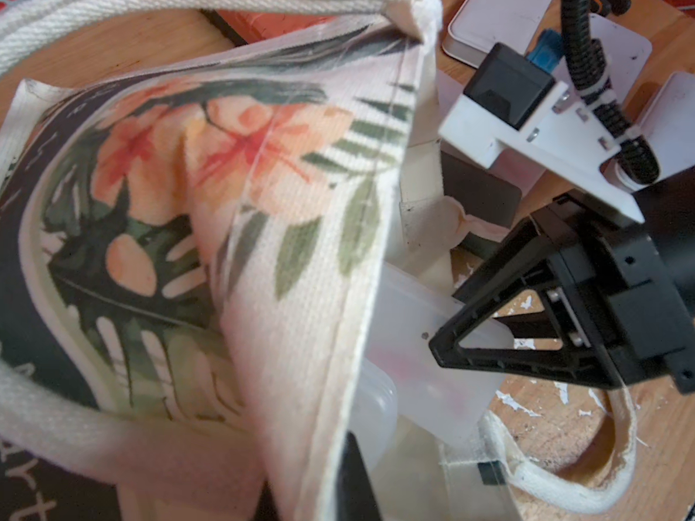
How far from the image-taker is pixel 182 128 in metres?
0.099

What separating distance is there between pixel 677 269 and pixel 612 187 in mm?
41

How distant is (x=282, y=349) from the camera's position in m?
0.073

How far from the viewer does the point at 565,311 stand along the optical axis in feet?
0.670

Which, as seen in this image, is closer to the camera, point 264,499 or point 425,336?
point 264,499

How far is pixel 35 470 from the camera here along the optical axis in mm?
105

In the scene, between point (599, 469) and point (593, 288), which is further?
point (599, 469)

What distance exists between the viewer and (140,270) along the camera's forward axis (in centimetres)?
10.6

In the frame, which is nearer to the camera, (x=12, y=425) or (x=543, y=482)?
(x=12, y=425)

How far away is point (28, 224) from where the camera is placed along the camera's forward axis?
0.115 metres

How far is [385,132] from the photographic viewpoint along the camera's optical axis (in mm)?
89

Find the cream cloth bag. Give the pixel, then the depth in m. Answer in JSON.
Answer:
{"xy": [289, 195], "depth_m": 0.081}

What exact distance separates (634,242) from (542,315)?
0.263 feet

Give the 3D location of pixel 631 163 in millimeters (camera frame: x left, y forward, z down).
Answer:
(-121, 180, -40)

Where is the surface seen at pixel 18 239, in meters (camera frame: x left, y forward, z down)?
(0.104, 0.115, -0.006)

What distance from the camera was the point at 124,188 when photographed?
0.106 m

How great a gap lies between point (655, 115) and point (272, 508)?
0.540 meters

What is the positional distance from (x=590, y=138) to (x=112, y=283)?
0.189m
